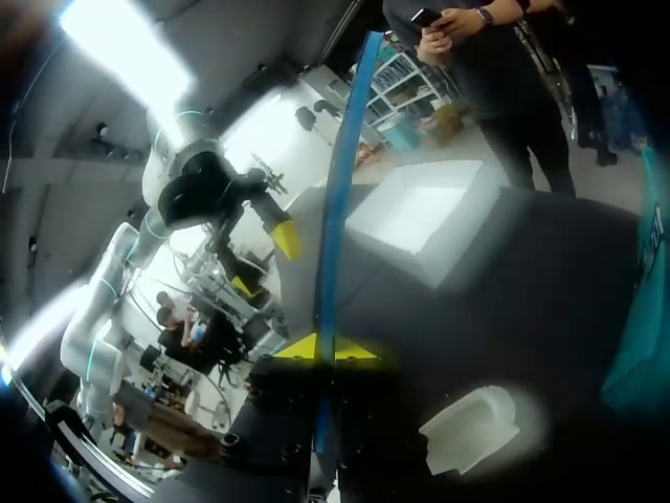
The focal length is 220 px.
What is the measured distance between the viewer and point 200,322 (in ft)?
6.20

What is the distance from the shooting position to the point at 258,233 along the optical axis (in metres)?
4.47

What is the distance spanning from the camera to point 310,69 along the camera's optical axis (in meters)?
3.73

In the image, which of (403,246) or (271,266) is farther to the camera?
(271,266)

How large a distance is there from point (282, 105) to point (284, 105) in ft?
0.15

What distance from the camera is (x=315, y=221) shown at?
1.36 meters

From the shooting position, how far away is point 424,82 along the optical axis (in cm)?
229.1

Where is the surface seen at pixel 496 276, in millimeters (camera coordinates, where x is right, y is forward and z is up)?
(292, 299, -38)

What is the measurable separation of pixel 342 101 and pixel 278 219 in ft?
17.02

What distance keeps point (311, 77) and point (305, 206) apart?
405.0 cm

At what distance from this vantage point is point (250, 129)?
3842 mm

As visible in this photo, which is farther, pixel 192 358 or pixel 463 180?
pixel 192 358

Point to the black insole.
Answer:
(343, 177)

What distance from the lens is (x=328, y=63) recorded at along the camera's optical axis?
12.211 ft

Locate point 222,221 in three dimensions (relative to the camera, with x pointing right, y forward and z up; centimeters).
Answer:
(-13.4, 25.6, 4.1)

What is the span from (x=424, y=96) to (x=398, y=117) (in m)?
0.62

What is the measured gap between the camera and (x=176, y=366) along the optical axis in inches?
138.91

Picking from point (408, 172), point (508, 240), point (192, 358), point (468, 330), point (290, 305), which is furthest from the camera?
point (192, 358)
